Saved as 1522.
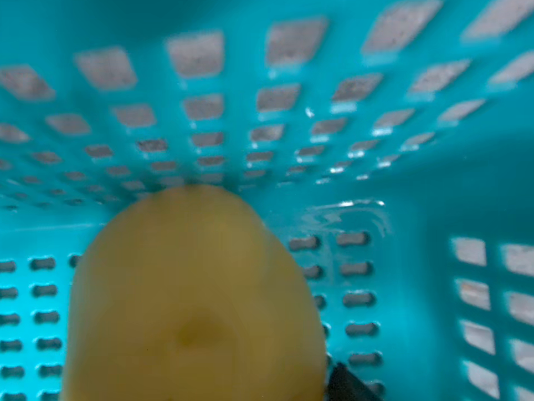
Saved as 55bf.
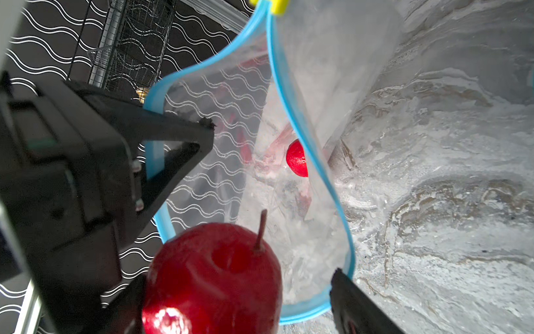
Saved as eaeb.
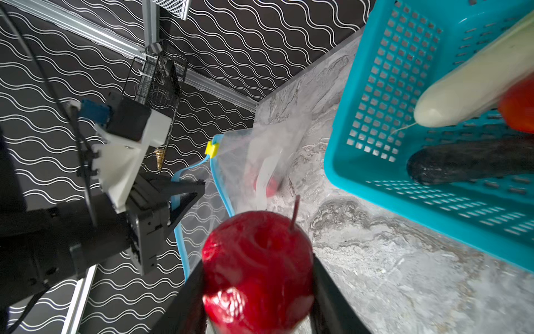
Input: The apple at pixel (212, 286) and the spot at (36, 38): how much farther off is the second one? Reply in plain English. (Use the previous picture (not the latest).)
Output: by 11.6in
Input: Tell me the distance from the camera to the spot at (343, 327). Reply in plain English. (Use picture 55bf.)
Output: It's 3.6in away.
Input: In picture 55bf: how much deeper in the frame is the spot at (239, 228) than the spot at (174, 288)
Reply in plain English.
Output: It's 0.9in deeper.
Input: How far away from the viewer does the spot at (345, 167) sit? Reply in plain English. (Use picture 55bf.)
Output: 13.7in or so.
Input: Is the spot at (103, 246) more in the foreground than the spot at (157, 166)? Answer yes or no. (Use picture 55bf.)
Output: yes
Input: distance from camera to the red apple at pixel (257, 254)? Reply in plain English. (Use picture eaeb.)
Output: Close to 3.0in.
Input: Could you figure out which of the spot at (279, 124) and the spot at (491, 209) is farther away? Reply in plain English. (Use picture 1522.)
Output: The spot at (491, 209) is further away.
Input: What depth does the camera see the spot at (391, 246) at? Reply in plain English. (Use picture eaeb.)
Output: That's 9.5in.
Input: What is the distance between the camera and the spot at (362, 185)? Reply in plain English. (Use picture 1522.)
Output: About 5.1in.
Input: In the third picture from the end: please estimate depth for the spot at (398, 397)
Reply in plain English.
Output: Estimated at 5.4in.
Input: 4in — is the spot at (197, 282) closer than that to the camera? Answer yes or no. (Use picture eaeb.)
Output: yes
